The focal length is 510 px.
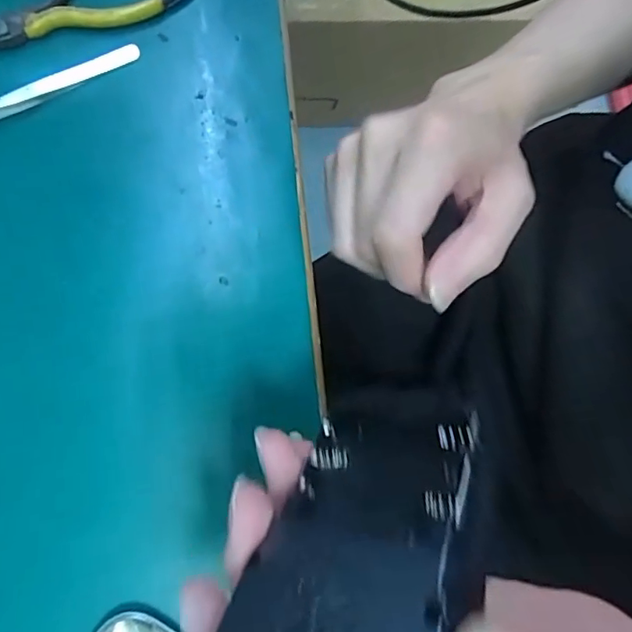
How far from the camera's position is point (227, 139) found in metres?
0.243

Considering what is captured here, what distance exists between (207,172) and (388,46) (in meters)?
0.665

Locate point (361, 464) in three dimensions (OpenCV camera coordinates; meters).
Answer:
(0.012, 0.044, 0.171)

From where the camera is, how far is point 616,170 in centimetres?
33.5

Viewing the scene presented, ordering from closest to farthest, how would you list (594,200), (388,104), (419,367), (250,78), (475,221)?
1. (475,221)
2. (250,78)
3. (594,200)
4. (419,367)
5. (388,104)

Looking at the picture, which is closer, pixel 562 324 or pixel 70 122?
pixel 70 122

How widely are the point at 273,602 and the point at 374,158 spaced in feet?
0.547

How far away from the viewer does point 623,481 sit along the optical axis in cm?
31.1

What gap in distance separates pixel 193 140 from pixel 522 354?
24.7 centimetres

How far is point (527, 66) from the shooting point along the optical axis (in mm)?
279

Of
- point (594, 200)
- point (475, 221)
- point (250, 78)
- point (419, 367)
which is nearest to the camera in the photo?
point (475, 221)

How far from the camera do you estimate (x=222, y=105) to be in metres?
0.245

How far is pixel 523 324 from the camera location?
1.174 feet

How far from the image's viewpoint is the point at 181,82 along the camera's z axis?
243 millimetres

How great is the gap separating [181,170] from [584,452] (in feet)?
0.884

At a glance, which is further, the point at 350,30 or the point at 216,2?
the point at 350,30

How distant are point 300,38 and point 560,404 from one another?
63.6cm

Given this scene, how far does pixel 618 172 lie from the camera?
0.334 m

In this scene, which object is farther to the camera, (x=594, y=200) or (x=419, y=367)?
(x=419, y=367)

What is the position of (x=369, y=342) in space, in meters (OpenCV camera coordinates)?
(0.037, 0.017, 0.417)

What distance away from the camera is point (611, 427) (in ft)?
1.054

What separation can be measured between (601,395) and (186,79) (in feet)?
0.948

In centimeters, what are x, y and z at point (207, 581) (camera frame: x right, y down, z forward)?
(-3.1, 7.2, 15.0)
